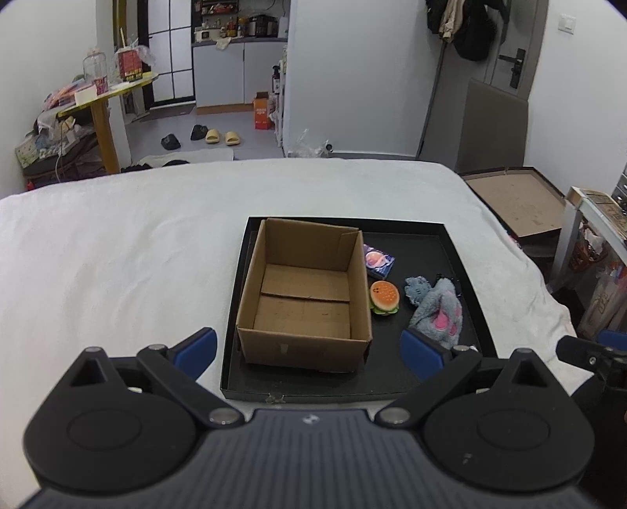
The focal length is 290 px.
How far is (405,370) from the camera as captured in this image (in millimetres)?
383

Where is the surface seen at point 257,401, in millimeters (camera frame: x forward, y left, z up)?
(337, 66, -178)

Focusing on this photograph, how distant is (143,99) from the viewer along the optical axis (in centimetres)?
256.0

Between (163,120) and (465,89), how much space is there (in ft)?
8.760

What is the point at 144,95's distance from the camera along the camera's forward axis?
2.541 m

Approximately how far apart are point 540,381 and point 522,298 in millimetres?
554

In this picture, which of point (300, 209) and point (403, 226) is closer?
point (403, 226)

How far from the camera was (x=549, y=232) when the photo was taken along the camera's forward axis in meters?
0.642

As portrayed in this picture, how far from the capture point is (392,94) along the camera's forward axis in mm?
1571

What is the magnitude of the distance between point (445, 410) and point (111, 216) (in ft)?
2.504

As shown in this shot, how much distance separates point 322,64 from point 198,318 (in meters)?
1.617

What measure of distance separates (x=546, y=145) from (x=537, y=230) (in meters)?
0.489

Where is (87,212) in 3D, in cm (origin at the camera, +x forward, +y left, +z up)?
(60.4, 58.8, 13.0)

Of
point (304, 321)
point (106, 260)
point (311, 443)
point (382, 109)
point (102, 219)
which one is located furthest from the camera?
point (382, 109)

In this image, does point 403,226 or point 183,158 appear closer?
point 403,226

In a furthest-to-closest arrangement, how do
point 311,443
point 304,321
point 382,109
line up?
point 382,109 → point 304,321 → point 311,443

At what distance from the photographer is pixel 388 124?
1.714 meters

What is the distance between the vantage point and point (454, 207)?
70.7 centimetres

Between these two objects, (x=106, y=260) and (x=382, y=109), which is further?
(x=382, y=109)

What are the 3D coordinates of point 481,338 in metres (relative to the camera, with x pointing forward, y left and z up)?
(0.412, -0.287, -0.127)

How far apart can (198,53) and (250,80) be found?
59.7cm

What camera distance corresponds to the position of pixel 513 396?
0.185 feet

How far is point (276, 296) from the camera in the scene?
0.450 m
